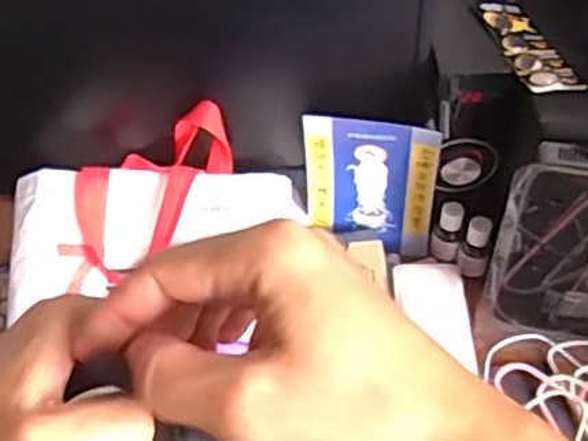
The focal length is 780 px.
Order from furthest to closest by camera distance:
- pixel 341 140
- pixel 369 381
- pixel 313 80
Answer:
1. pixel 313 80
2. pixel 341 140
3. pixel 369 381

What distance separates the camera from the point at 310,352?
0.23m

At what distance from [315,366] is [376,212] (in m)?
0.67

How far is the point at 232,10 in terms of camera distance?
34.80 inches

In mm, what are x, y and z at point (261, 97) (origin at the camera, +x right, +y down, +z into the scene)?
(-39, -147, 928)

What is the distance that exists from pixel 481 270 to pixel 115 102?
0.48m

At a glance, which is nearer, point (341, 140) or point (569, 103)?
point (569, 103)

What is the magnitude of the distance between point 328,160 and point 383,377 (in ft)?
2.06

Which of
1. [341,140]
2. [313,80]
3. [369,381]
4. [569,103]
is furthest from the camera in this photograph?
[313,80]

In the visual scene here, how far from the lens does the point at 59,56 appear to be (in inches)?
36.83

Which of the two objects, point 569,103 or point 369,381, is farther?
point 569,103

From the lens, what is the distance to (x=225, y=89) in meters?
0.93

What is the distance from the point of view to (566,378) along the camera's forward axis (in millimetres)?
794

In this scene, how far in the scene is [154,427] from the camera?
26.5 cm

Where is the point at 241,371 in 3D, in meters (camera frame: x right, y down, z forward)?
(-0.015, 0.045, 0.228)

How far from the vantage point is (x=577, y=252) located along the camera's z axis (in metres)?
0.91

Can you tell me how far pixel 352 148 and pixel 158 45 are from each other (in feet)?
0.90

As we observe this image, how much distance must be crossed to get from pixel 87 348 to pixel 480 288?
26.18 inches

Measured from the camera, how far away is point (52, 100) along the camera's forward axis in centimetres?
95.6

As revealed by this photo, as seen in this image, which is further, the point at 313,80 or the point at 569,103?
the point at 313,80

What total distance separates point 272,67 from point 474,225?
29.6cm

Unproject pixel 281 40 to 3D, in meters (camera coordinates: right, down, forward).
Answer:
(-0.014, -0.208, 0.897)

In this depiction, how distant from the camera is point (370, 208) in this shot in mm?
891
